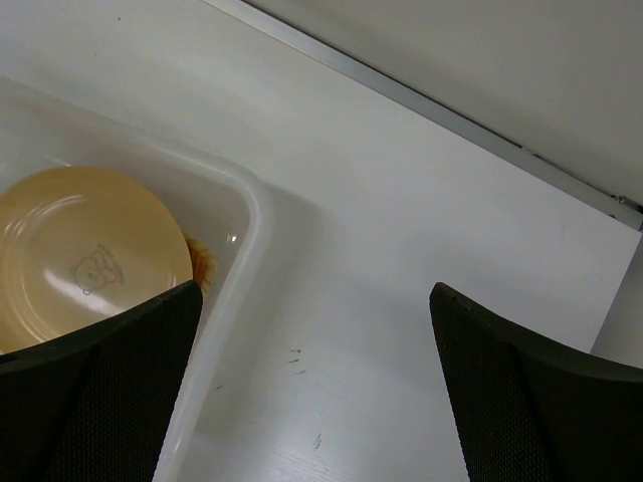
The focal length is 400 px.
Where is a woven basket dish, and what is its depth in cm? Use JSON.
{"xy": [204, 261], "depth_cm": 36.0}
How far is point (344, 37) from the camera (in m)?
0.433
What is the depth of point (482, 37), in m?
0.346
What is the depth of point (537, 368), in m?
0.072
